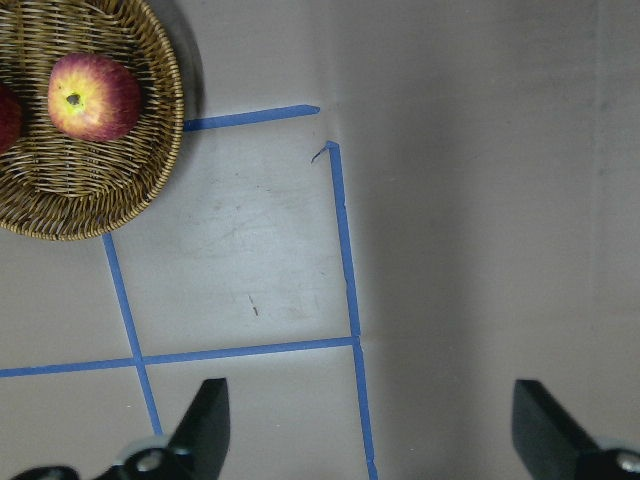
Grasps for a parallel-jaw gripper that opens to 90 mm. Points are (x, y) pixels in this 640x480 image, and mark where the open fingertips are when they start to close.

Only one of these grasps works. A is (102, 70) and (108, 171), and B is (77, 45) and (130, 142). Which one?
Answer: B

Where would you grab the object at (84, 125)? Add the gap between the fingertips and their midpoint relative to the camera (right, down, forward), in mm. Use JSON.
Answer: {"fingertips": [[93, 43], [101, 148]], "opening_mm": 85, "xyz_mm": [-196, -121, 395]}

